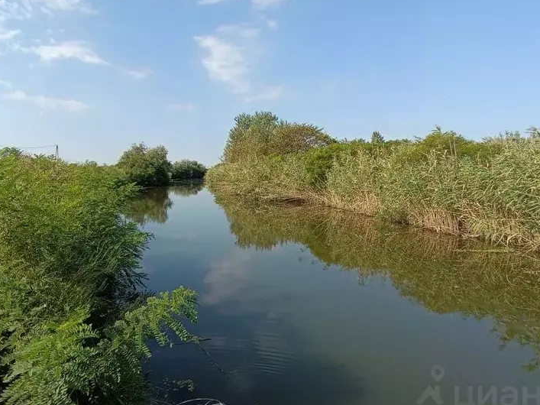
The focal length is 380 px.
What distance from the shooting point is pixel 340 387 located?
14.2ft

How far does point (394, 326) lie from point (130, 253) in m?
4.14

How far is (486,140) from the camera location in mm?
13536

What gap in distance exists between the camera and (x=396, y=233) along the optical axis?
12.9 meters

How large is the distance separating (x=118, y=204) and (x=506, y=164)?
362 inches

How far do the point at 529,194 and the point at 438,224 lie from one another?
3.71 meters

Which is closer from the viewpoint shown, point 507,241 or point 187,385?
point 187,385

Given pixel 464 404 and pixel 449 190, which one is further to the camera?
pixel 449 190

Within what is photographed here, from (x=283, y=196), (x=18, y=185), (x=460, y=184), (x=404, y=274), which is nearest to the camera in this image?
(x=18, y=185)

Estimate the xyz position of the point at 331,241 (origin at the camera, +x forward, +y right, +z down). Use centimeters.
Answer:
(1208, 186, 118)

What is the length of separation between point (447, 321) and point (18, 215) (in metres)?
6.18

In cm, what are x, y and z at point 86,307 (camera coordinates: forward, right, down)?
(309, -154, 88)

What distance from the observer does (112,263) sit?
4691 mm

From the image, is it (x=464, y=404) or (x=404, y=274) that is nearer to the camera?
(x=464, y=404)

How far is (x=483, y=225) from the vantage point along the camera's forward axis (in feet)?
34.8

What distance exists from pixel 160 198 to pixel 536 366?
27.5 m

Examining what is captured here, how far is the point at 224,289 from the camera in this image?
7622 mm

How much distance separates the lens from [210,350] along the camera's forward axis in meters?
5.04

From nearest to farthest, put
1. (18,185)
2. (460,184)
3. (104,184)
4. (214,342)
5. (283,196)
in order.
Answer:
(18,185), (214,342), (104,184), (460,184), (283,196)

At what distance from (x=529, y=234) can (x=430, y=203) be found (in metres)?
3.36

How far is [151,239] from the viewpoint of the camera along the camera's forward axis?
11.9 metres

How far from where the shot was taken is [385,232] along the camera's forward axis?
13.1m

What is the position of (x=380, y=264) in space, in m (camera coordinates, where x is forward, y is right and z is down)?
(9.46, 2.62, 1.47)
